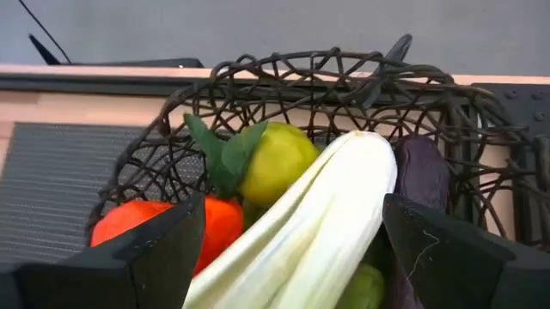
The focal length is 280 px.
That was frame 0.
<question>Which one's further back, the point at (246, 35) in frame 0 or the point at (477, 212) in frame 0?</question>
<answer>point at (246, 35) in frame 0</answer>
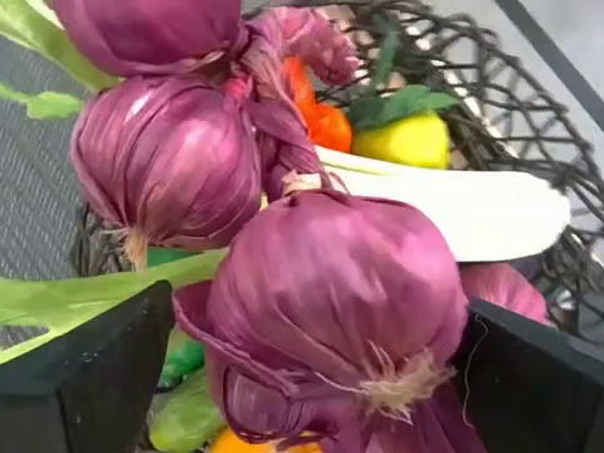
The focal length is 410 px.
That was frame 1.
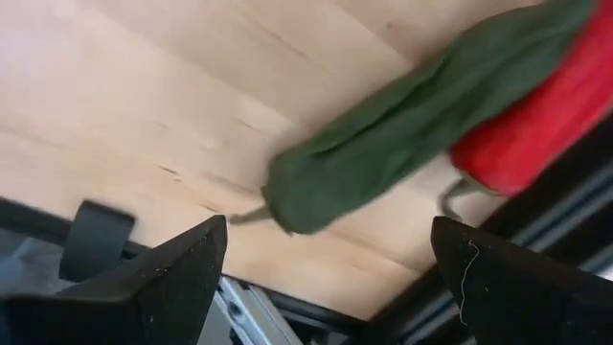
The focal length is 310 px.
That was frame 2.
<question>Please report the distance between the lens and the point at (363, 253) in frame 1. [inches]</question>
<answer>3.1</answer>
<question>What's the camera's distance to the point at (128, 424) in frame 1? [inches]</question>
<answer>3.0</answer>
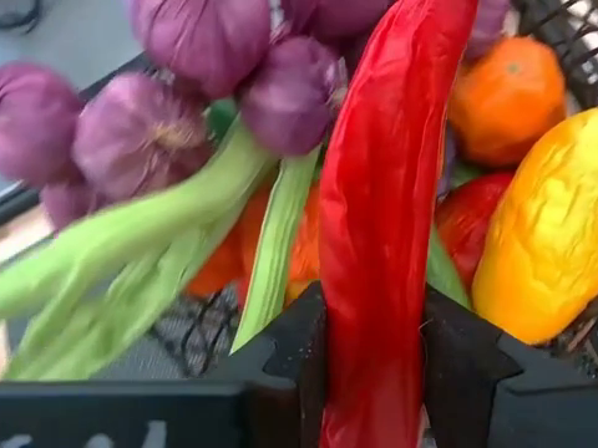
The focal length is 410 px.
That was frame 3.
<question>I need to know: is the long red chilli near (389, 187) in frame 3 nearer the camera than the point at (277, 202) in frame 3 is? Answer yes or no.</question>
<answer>yes</answer>
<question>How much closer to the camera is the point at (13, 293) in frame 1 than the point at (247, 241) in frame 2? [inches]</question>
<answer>1.9</answer>
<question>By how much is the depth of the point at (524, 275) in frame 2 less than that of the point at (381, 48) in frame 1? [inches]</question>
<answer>7.6</answer>
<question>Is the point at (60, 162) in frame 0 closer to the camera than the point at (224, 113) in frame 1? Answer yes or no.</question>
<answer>no</answer>
